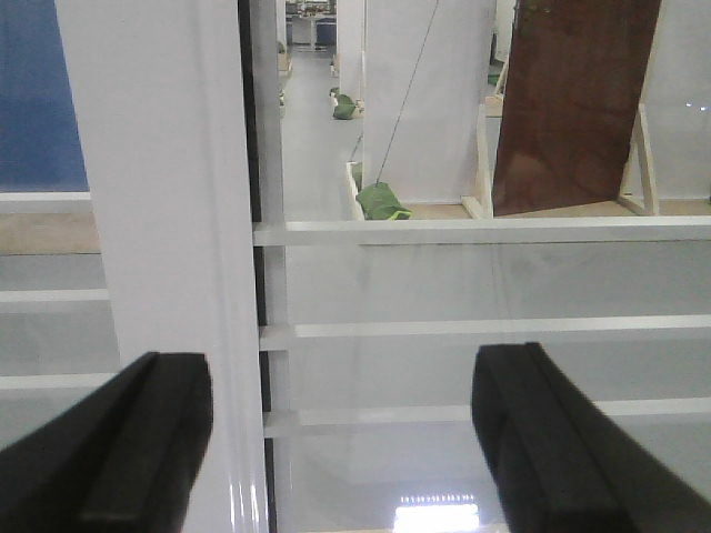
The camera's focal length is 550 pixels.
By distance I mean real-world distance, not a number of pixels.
> How far is the spot at <40, 356> from the spot at <650, 365>?
387 mm
> What distance is the white stile seen at <168, 222> from the camera at?
289 mm
> Give the depth of the spot at <431, 410> relative to the camera.
363 mm
> Does the spot at <650, 365> lie beyond 200 mm of the camera? Return a boolean.
true
